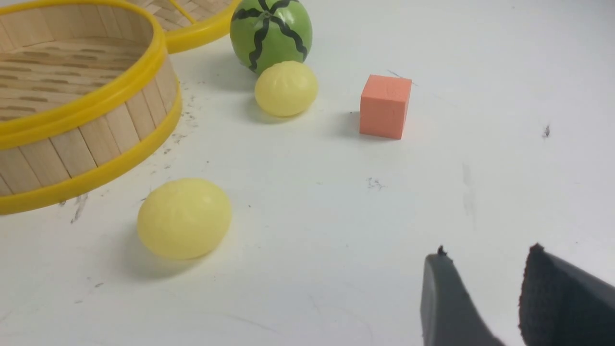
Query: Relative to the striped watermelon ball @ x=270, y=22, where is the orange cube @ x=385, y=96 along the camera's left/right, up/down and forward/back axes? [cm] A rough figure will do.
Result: right 9, down 7, back 4
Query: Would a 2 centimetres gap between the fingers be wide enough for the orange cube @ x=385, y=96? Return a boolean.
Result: false
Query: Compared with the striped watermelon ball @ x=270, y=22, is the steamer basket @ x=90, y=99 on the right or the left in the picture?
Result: left
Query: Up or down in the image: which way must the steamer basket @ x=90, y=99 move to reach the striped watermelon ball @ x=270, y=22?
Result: up
